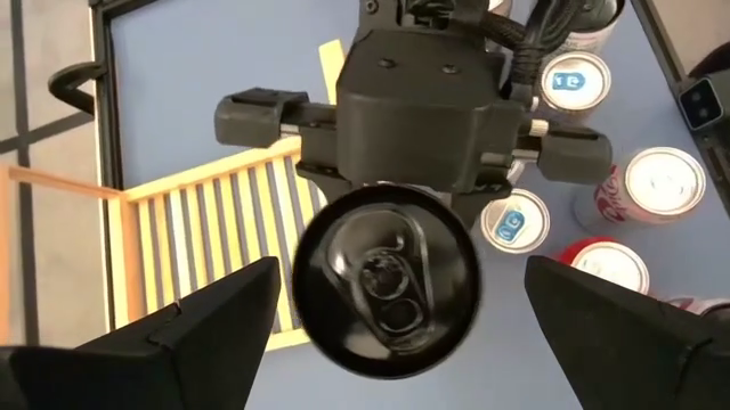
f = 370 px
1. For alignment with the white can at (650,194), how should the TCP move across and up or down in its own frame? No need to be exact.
It's 21 centimeters to the right and 3 centimeters down.
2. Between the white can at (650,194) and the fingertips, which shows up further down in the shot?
In the shot, the fingertips appear further down.
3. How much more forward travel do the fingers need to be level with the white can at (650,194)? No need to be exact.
Roughly 18 centimeters ahead of the tips.
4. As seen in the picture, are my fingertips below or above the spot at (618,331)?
The fingertips appear above the spot at (618,331) in the picture.
